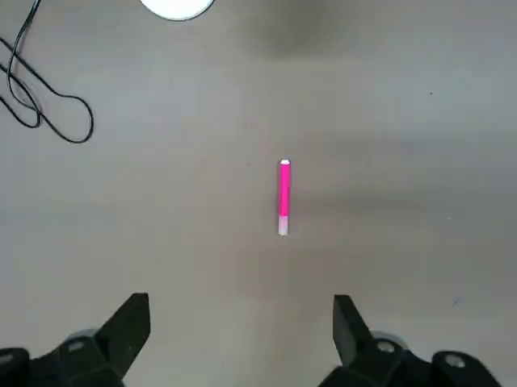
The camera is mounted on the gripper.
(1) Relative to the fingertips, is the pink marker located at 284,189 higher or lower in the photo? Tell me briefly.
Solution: The pink marker located at 284,189 is higher in the photo.
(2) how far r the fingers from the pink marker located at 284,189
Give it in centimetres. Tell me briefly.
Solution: The separation between the fingertips and the pink marker located at 284,189 measures 39 centimetres.
